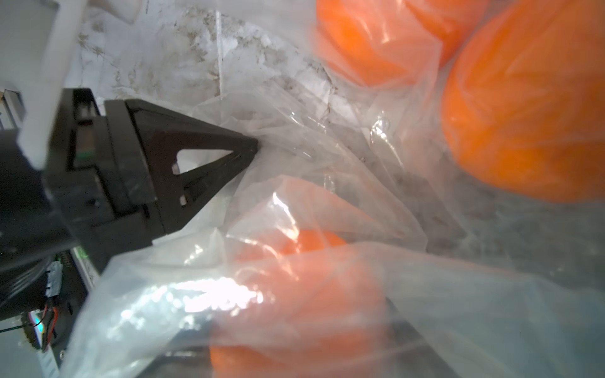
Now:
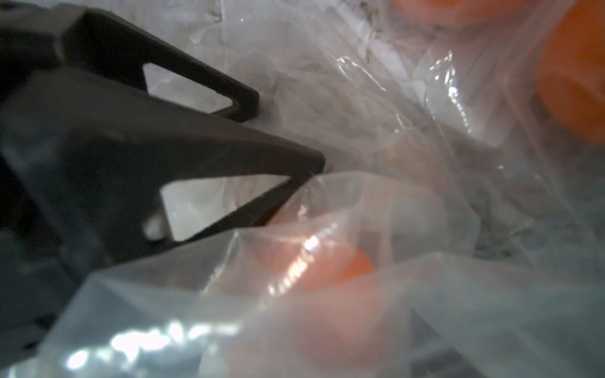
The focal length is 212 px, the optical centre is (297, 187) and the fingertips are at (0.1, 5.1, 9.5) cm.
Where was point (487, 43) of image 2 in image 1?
[409, 103]
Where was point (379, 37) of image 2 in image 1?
[336, 93]
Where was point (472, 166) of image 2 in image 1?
[409, 193]
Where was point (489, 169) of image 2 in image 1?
[420, 195]
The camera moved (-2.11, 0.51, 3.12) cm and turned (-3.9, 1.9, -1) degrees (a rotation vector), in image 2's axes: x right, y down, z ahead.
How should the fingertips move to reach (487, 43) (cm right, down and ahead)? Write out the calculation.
Match in image 1: (409, 103)
Lens distortion: small
Without the rotation = (409, 103) rotated by (3.9, -1.9, 1) degrees = (405, 89)
Parallax in x = 405 - 487 = -82 px
Pixels from centre = 405 - 297 = 108 px
Depth = (focal length × move right - pixels from centre × move ahead) / parallax = (212 × (-2.11) - 108 × 3.12) / (-82) = (-447.32 - 336.96) / (-82) = -784.28 / (-82) = 9.6 cm
Right of the camera ≈ 8.6 cm
Down from the camera ≈ -6.0 cm
From the fingertips = (right, down, depth) - fingertips = (8.6, -6.0, 9.6) - (0.1, 5.1, 9.5) = (8.5, -11.1, 0.1) cm
Between the fingers? no
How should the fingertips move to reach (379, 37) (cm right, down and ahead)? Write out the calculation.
Match in image 1: (336, 93)
Lens distortion: small
Without the rotation = (336, 93) rotated by (3.9, -1.9, 1) degrees = (332, 76)
Parallax in x = 332 - 379 = -47 px
Pixels from centre = 332 - 297 = 35 px
Depth = (focal length × move right - pixels from centre × move ahead) / parallax = (212 × (-2.11) - 35 × 3.12) / (-47) = (-447.32 - 109.2) / (-47) = -556.52 / (-47) = 11.8 cm
Right of the camera ≈ 4.5 cm
Down from the camera ≈ -7.8 cm
From the fingertips = (right, down, depth) - fingertips = (4.5, -7.8, 11.8) - (0.1, 5.1, 9.5) = (4.4, -12.9, 2.3) cm
Between the fingers? no
